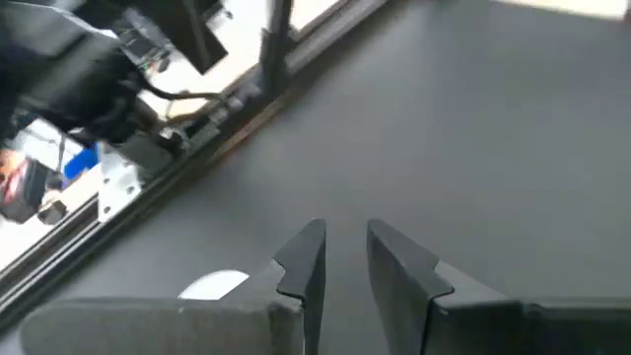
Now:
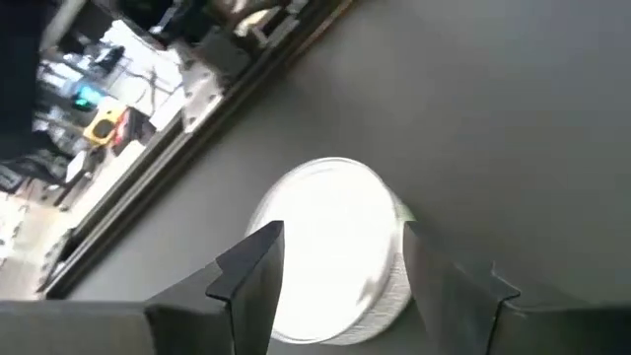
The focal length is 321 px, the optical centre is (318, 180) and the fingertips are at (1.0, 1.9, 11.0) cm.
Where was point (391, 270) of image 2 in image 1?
out of view
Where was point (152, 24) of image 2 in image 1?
[74, 126]
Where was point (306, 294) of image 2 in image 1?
out of view
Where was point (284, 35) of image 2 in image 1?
[205, 140]
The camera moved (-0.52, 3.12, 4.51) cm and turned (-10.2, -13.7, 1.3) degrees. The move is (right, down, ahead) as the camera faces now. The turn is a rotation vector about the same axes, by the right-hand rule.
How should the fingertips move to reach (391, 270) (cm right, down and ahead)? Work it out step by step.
Same point in image 1: out of view, so can't triangulate
Depth ≈ 12.3 cm
Right of the camera = (x − centre x) × depth ÷ focal length = (391 − 318) × 12.3 ÷ 321 = 2.8 cm
Down from the camera = (y − centre y) × depth ÷ focal length = (270 − 180) × 12.3 ÷ 321 = 3.4 cm
From the fingertips = (right, down, depth) − fingertips = (2.8, 3.4, 12.3) − (1.0, 1.9, 11.0) = (1.8, 1.5, 1.3) cm
Between the fingers? no
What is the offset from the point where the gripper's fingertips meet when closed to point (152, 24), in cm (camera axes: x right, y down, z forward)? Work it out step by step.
Same point in image 1: (74, 126)
Lens distortion: small
With the camera's turn undone = (74, 126) rotated by (10.2, 13.7, -1.3) degrees = (170, 81)
Shift in y = 81 − 24 = 57 px
Pixels from centre = 81 − 180 = -99 px
Depth = (focal length × move down − pixels from centre × move ahead) ÷ shift = (321 × 3.12 − (-99) × 4.51) ÷ 57 = (1001.52 − (-446.49)) ÷ 57 = 1448.01 ÷ 57 = 25.4 cm
Right of the camera ≈ -13.3 cm
Down from the camera ≈ -12.5 cm
From the fingertips = (right, down, depth) − fingertips = (-13.3, -12.5, 25.4) − (1.0, 1.9, 11.0) = (-14.3, -14.4, 14.4) cm
Between the fingers? no
